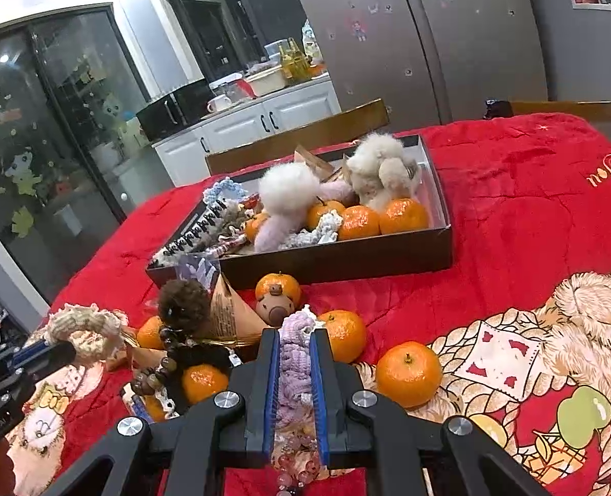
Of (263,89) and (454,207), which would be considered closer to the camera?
(454,207)

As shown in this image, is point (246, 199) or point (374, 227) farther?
point (246, 199)

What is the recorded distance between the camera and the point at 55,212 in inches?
53.04

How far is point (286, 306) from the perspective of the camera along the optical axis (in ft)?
0.709

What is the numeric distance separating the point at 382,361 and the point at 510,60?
4.330ft

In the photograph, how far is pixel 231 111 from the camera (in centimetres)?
181.8

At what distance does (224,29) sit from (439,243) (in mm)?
2247

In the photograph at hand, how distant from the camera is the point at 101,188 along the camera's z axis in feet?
5.467

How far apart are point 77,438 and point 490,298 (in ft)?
1.215

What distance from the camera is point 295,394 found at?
10.9 cm

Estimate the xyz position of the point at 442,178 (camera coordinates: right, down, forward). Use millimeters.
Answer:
(160, -82, 339)

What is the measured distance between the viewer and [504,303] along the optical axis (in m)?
0.187

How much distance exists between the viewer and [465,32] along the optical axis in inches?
34.58

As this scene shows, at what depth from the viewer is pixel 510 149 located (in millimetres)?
342

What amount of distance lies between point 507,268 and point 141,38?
8.357ft

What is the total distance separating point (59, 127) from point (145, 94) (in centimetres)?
75.5

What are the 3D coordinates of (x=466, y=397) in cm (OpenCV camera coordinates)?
(9.3, 8.4, 14.8)

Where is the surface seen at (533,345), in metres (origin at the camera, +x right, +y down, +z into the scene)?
(0.143, 0.059, 0.153)

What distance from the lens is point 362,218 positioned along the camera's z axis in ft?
0.867

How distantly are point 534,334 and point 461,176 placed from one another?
8.64 inches

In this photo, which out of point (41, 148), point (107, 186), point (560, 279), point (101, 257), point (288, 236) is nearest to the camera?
point (560, 279)

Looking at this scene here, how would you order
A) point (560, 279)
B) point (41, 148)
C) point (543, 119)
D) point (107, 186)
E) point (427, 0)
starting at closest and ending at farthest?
point (560, 279), point (543, 119), point (427, 0), point (41, 148), point (107, 186)

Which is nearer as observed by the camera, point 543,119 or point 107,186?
point 543,119
